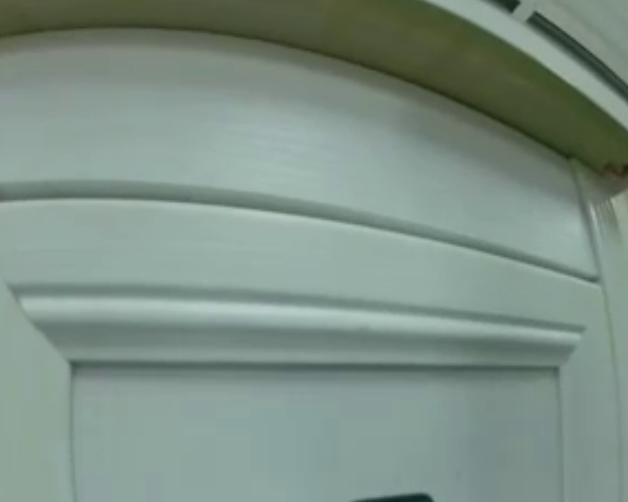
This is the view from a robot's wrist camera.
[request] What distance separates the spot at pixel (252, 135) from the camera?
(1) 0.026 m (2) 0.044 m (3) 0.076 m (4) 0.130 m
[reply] 4
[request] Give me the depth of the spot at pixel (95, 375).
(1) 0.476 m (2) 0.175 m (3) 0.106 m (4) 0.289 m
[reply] 3
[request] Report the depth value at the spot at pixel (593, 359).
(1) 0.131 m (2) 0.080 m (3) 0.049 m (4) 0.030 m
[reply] 1
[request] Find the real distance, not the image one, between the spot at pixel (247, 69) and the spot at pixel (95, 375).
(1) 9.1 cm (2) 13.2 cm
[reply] 2
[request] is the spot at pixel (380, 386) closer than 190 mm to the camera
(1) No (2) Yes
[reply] 2
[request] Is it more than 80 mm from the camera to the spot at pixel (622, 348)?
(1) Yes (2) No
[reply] 1
